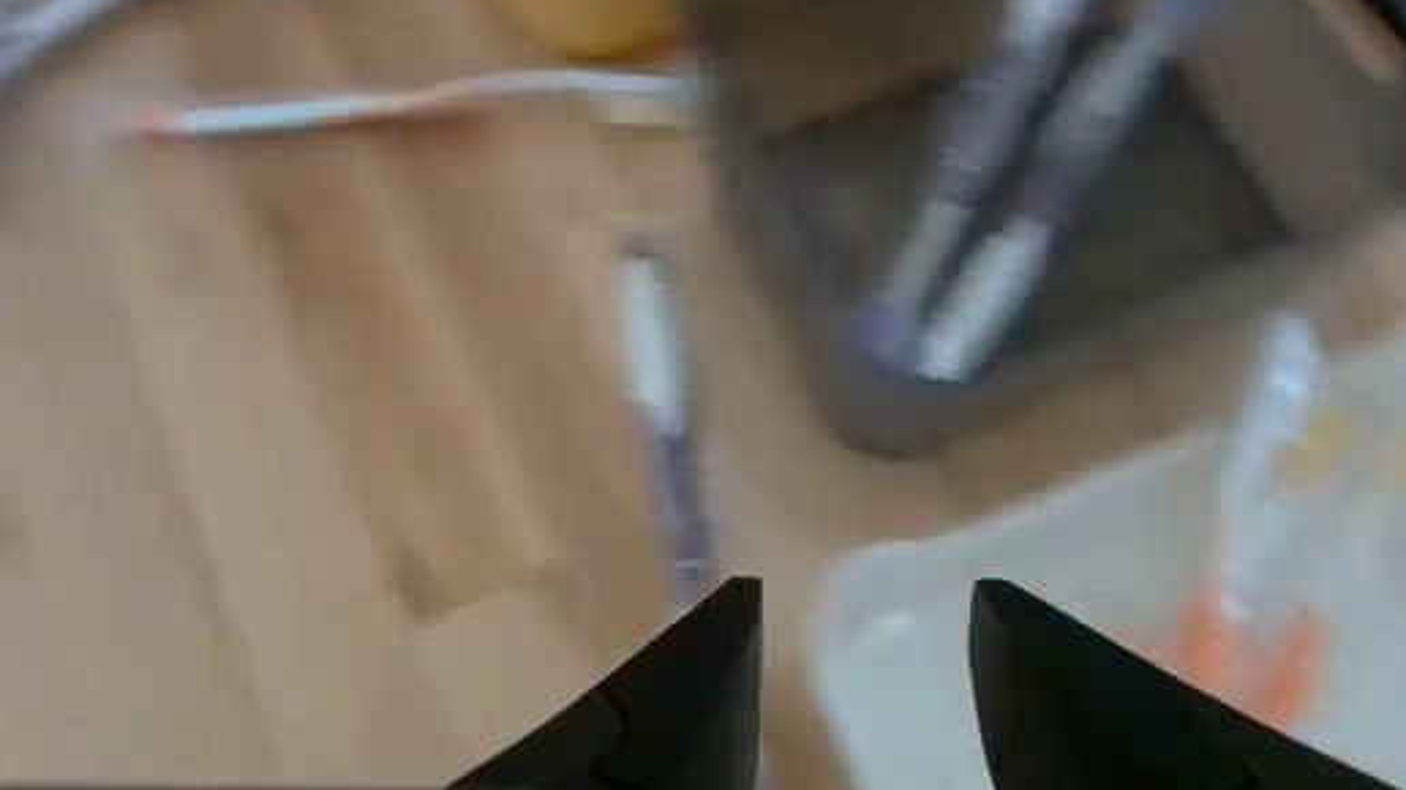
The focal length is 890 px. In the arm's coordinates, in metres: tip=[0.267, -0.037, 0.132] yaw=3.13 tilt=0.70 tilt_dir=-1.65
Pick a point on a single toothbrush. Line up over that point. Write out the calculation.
Single toothbrush: at (671, 437)
Spot straight below the gripper: (793, 701)
Gap right in the image ≈ -0.037 m
Gap up in the image ≈ 0.075 m
Image right, in the arm's axes = (cos(yaw), sin(yaw)) = (cos(3.13), sin(3.13)) = (-1.000, 0.012)
Image up, in the arm's axes = (-sin(yaw), cos(yaw)) = (-0.012, -1.000)
Move = gap right × image right + gap up × image up = -0.037 × (-1.000, 0.012) + 0.075 × (-0.012, -1.000) = (0.036, -0.075) m
Target = tip + move = (0.267, -0.037) + (0.036, -0.075) = (0.303, -0.112) m
Distance to move = √(0.036² + (-0.075)²) = 0.083 m
Already lined up (within 0.02 m)? 0.083 ≥ 0.02, so no
